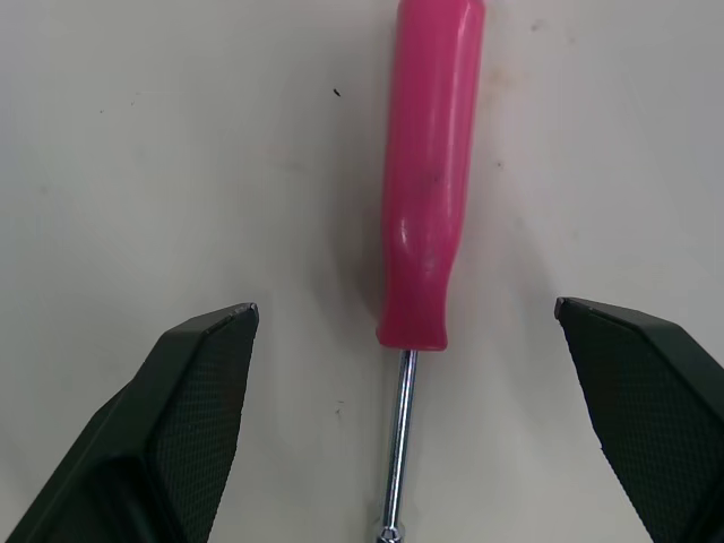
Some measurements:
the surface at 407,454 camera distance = 12.0 cm.
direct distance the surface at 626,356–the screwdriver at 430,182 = 5.1 cm.
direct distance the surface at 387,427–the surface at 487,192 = 6.8 cm.
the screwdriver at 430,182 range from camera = 9.8 cm.
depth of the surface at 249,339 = 9.5 cm.
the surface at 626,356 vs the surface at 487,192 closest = The surface at 626,356.
